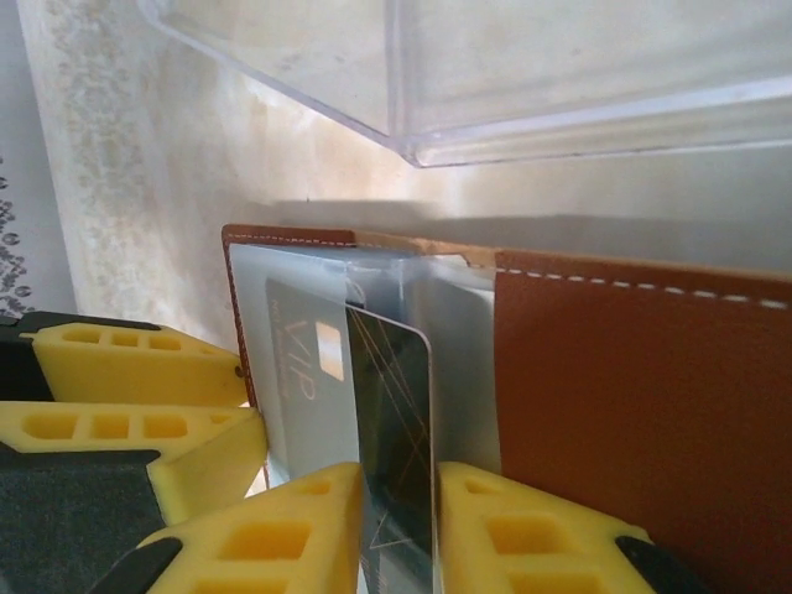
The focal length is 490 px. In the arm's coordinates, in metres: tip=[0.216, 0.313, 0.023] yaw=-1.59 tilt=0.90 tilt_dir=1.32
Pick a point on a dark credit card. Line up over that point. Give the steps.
Dark credit card: pixel (389, 407)
Spot straight below the gripper: (399, 486)
Gap right in the picture ≈ -0.002 m
Gap up in the picture ≈ 0.016 m
Picture right, in the arm's axes = (cos(yaw), sin(yaw)) = (cos(-1.59), sin(-1.59)) = (-0.019, -1.000)
Picture up, in the arm's axes = (-sin(yaw), cos(yaw)) = (1.000, -0.019)
Move = gap right * picture right + gap up * picture up = -0.002 * (-0.019, -1.000) + 0.016 * (1.000, -0.019) = (0.016, 0.002) m
New position = tip + move = (0.216, 0.313) + (0.016, 0.002) = (0.232, 0.315) m
Distance to move = sqrt(0.016^2 + 0.002^2) = 0.016 m
Lined up already (within 0.02 m)? 0.016 < 0.02, so yes
